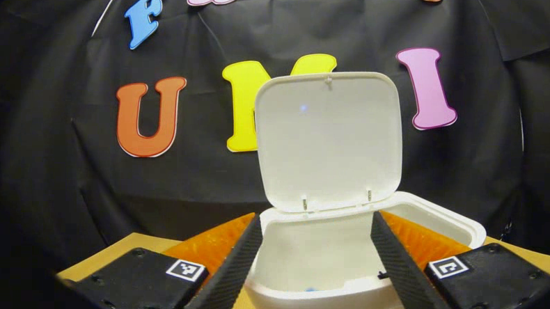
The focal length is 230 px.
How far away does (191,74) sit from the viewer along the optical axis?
0.683 m

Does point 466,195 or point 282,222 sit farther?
point 466,195

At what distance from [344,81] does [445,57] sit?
583 millimetres

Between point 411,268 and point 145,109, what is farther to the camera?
point 145,109

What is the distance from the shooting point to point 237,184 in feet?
2.176

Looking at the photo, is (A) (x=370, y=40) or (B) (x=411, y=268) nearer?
(B) (x=411, y=268)

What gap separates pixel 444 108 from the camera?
533 millimetres

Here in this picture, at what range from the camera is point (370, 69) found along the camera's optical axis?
609mm

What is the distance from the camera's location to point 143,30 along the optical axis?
2.249 feet

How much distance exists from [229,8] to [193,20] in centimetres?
15.0

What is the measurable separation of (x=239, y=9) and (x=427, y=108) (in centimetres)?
77.2

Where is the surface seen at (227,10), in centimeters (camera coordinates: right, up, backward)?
(-21.2, 59.0, -65.4)

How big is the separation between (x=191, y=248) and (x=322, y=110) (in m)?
0.231

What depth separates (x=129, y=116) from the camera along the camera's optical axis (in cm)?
68.9

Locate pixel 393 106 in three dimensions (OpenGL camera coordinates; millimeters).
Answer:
(158, 71, -262)

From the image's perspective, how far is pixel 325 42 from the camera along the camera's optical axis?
2.070 feet

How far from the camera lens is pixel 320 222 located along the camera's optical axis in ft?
0.929
